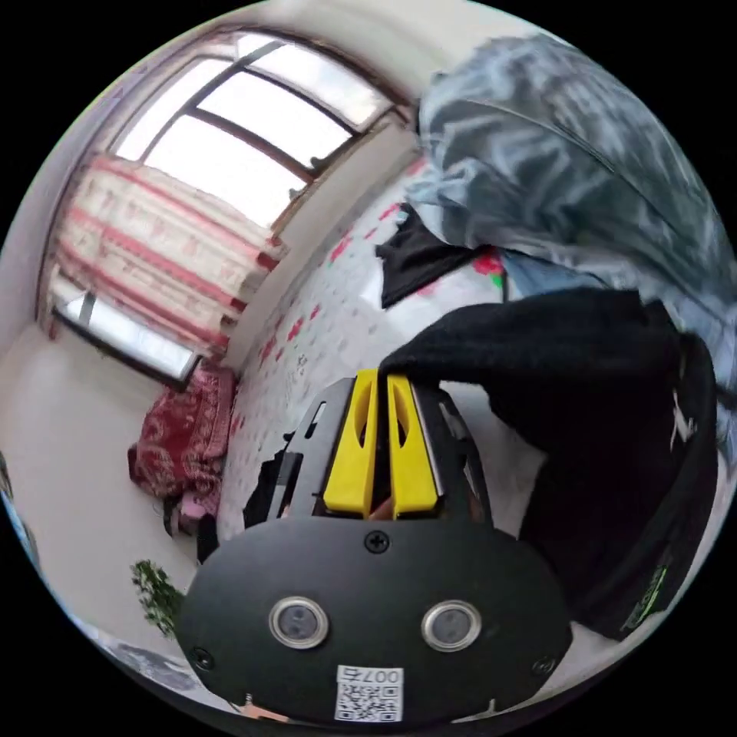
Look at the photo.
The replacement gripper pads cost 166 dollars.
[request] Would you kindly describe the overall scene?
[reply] A black gripper with yellow jaws is at a dark piece of fabric over a pale, flower-printed surface. A grey-blue heap of fabric lies at the upper right, and a window with a red and cream curtain is at the upper left. A red patterned cloth item and some green leaves are visible on the left.
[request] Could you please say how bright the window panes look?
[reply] Very bright, nearly white
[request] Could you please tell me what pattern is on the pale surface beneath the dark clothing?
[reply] It is pale with scattered red floral prints.
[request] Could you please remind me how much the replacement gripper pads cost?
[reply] 166 dollars
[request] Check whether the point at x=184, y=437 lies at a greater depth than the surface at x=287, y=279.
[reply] no
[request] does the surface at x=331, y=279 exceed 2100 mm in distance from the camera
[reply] no
